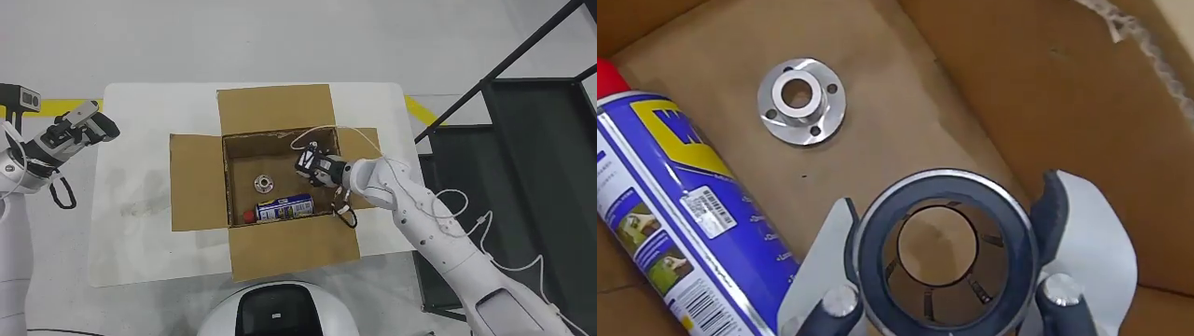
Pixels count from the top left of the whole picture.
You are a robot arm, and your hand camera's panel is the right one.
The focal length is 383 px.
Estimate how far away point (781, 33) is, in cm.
24.9
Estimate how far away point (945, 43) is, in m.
0.236
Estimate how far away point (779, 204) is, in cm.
24.4
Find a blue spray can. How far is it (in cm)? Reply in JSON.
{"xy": [665, 213], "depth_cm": 17.6}
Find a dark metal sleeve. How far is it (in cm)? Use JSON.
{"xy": [948, 263], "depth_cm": 25.2}
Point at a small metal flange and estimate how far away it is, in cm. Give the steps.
Location: (800, 107)
Opposite edges: (757, 102), (846, 102)
Size in pixels = 846 - 757 = 89 px
Physical size ≈ 5.7 cm
Distance = focal length · physical size / size in pixels = 383 · 5.7 / 89 = 24.5 cm
